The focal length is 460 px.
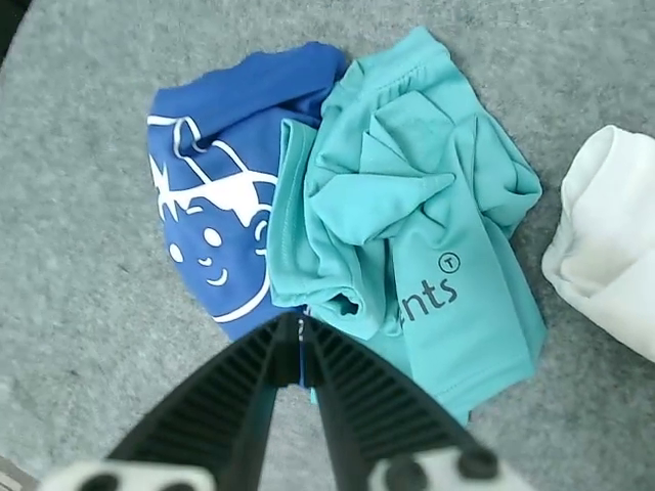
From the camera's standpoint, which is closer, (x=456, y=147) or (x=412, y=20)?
(x=456, y=147)

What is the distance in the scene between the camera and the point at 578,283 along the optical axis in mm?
261

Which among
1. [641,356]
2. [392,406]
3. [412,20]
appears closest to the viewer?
[392,406]

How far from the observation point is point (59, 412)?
1.062 feet

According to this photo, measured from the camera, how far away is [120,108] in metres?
0.337

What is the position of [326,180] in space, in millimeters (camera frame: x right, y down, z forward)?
(1, -37, 255)

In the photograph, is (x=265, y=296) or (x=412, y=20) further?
(x=412, y=20)

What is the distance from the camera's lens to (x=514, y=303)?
0.837ft

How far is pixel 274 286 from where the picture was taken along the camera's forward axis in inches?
9.84

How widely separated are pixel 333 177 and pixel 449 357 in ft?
0.388

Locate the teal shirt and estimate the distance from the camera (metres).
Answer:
(409, 205), 0.247 metres

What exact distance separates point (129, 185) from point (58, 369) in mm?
139

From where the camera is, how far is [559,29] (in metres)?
0.288

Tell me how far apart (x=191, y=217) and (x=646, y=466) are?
0.962ft

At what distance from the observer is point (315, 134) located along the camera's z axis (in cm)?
27.4

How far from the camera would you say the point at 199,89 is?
268mm

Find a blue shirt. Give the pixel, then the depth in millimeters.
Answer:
(235, 113), 260 millimeters

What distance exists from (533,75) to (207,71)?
217 mm

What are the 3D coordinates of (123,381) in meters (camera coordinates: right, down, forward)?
(-0.139, 0.092, 0.318)
